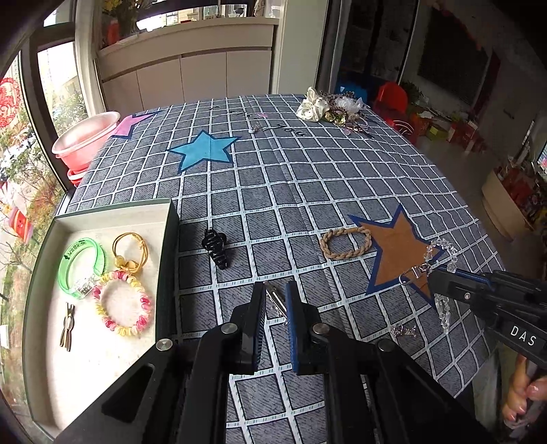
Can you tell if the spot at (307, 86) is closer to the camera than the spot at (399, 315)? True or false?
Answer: False.
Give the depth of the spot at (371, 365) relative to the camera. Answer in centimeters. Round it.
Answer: 6
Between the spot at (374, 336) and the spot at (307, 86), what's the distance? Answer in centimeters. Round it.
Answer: 146
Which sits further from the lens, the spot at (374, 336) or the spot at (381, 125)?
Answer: spot at (381, 125)
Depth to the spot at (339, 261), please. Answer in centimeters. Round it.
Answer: 22
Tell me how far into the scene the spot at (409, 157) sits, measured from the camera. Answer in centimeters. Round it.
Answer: 39
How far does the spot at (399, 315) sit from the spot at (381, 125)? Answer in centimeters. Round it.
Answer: 52
